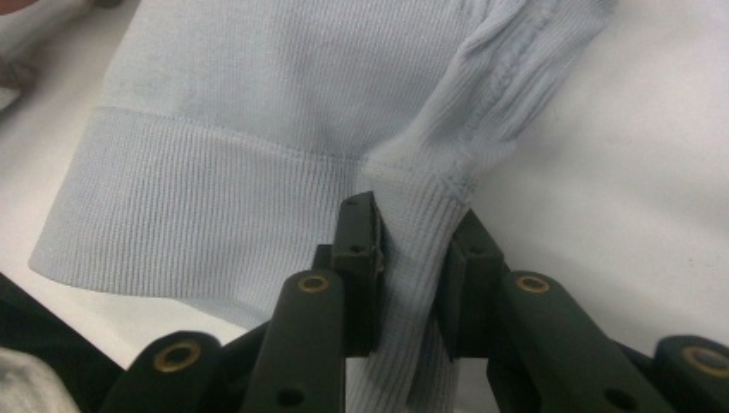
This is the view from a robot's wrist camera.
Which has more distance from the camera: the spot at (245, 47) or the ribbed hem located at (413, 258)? The spot at (245, 47)
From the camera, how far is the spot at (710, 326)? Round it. Around 11 centimeters
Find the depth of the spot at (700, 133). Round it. Around 12 centimeters
